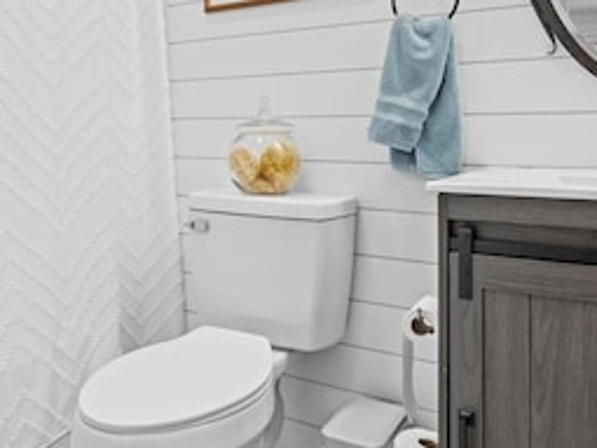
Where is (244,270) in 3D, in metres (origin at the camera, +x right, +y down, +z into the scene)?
(-0.15, 0.12, 1.78)

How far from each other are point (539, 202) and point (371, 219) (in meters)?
0.70

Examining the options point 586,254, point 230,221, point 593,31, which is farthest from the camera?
point 230,221

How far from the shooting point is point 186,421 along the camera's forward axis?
1.29 meters

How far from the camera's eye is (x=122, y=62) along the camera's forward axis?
195cm

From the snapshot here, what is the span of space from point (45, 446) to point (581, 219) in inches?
56.9

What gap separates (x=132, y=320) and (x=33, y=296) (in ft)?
1.46

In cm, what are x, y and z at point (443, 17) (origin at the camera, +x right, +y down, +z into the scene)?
(35, -51, 162)

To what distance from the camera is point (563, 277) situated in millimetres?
1134

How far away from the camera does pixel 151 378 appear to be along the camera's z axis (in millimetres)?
1452

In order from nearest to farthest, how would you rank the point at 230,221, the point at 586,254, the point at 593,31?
the point at 586,254 < the point at 593,31 < the point at 230,221

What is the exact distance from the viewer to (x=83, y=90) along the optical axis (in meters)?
1.81

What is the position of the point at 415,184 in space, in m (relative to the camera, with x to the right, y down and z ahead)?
(0.29, -0.11, 1.74)

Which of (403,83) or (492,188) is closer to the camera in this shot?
(492,188)

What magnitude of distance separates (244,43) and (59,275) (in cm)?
87

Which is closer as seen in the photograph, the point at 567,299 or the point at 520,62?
the point at 567,299

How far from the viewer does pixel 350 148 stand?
181 centimetres

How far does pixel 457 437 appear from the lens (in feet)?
4.09

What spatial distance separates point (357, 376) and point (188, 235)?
2.02 feet

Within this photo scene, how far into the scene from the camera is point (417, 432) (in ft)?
5.45

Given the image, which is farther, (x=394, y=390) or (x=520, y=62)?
(x=394, y=390)

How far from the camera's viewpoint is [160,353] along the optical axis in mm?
1579

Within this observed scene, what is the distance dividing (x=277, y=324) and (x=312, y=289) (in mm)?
139
